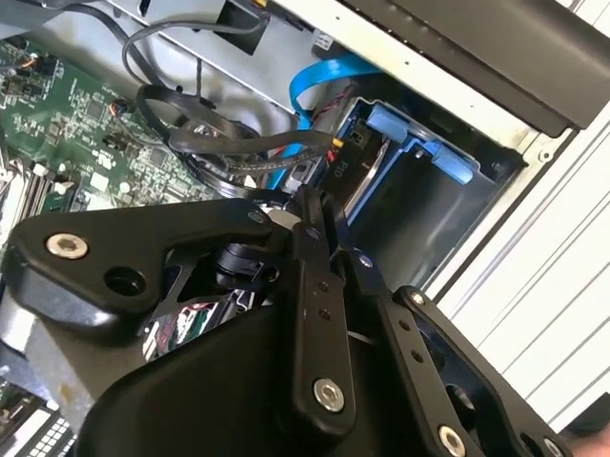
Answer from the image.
does the spot at (217, 209) sit further than 4.4 centimeters away from the lens
True or false? true
How far is the spot at (570, 288) to the spot at (402, 90) in centimetres? 28.6 centimeters
I'd like to know which is nearer the camera: the spot at (163, 329) or the spot at (402, 90). the spot at (402, 90)
